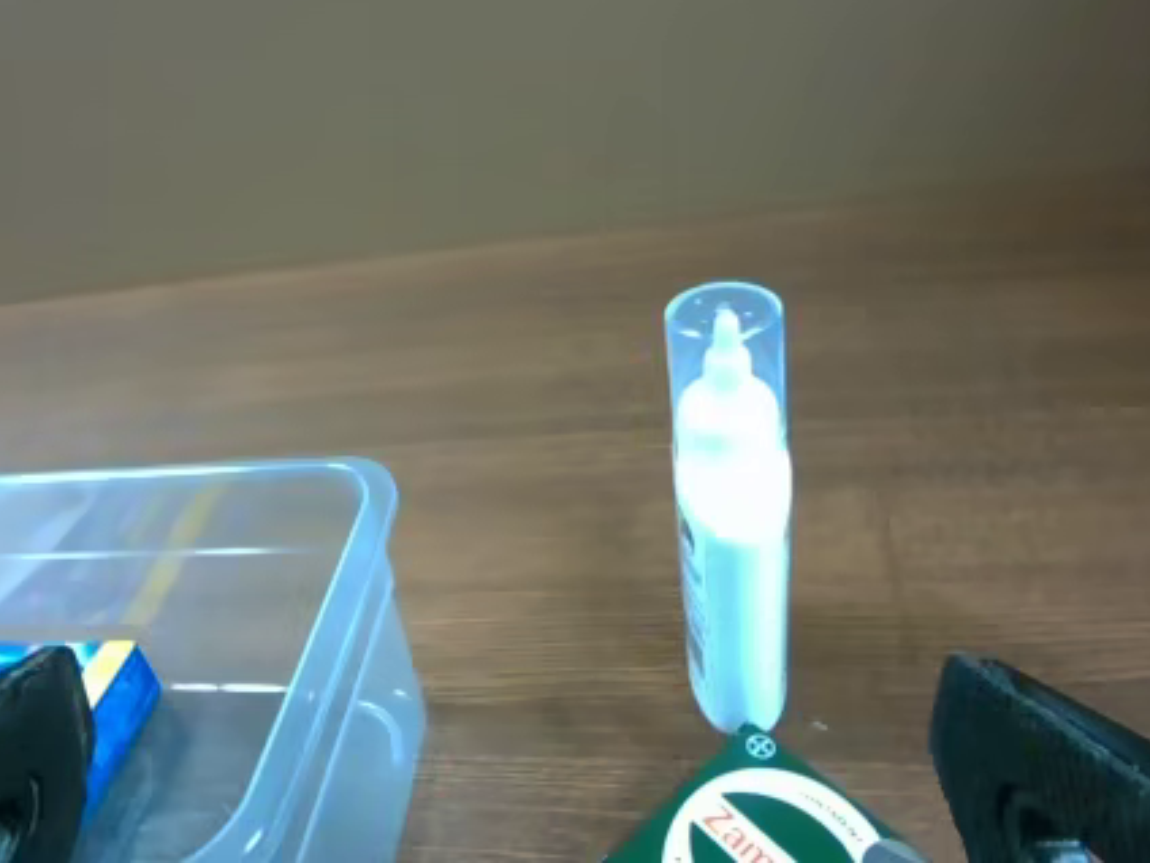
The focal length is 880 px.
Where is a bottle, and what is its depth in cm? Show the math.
Location: (725, 316)
Edge pixels: (680, 509), (791, 503)
Size in the image = sqrt((791 - 680)**2 + (509 - 503)**2) = 111 px
Actual size ~ 2.8 cm
Depth = focal length * actual size / size in the image = 880 * 2.8 / 111 = 22.2 cm
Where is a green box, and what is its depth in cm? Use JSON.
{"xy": [755, 810], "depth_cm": 22.3}
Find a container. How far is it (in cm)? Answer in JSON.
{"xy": [221, 563], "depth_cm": 29.3}
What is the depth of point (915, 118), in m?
0.55
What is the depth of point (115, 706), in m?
0.30
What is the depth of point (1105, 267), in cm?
46.2
